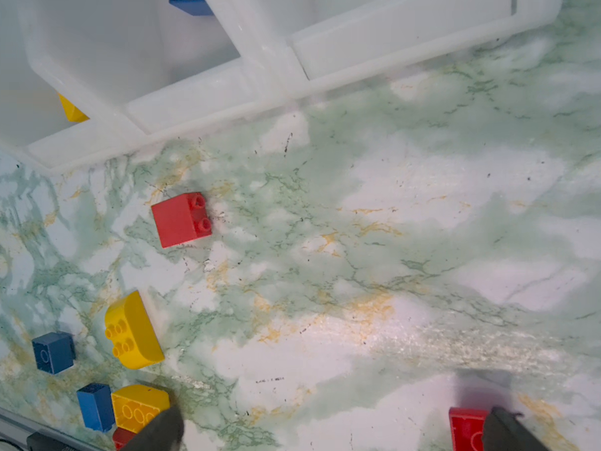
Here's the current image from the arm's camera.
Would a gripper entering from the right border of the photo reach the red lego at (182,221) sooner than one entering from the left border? no
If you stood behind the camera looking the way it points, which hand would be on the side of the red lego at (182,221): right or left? left
